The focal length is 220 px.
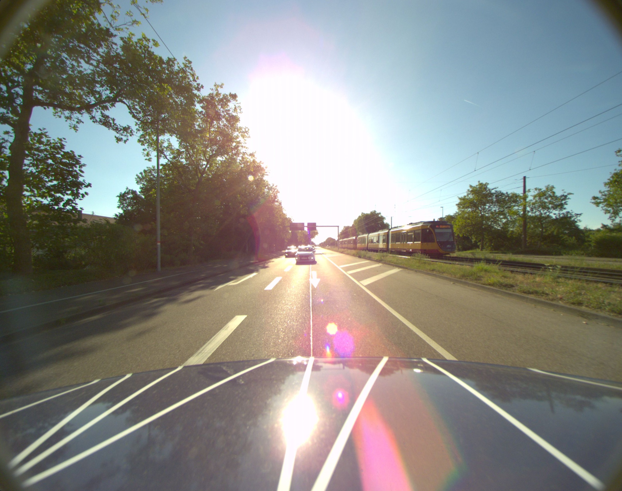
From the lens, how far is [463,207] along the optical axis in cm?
4120

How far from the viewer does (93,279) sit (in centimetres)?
900

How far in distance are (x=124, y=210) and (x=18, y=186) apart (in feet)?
114

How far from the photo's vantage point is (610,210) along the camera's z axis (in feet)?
66.5

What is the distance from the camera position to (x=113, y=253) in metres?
10.5

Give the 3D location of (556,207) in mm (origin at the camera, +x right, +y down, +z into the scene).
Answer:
(31073, -5083, 27788)

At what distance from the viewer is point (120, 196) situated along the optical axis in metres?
36.9

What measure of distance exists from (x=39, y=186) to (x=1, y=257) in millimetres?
3147

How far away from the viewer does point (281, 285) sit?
9292mm

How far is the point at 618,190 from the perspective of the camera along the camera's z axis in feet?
64.5

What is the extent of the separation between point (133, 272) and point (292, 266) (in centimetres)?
984

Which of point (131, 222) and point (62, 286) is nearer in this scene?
point (62, 286)

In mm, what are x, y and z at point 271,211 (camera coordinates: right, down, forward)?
(-6183, -5492, 33116)

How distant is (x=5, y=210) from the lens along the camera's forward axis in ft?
26.2

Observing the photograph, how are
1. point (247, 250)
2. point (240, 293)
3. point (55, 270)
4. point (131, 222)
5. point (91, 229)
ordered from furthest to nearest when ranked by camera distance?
point (131, 222) → point (247, 250) → point (91, 229) → point (55, 270) → point (240, 293)

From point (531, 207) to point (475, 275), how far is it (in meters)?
32.9

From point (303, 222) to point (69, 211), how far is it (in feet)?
153

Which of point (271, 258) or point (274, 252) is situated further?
point (274, 252)

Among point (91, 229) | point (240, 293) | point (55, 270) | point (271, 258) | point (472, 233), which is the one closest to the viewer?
point (240, 293)

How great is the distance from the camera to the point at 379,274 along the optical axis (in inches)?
459

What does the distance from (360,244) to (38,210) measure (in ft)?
159

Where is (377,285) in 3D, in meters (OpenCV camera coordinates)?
(2.61, 1.48, 8.69)

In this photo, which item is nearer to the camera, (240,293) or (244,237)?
(240,293)
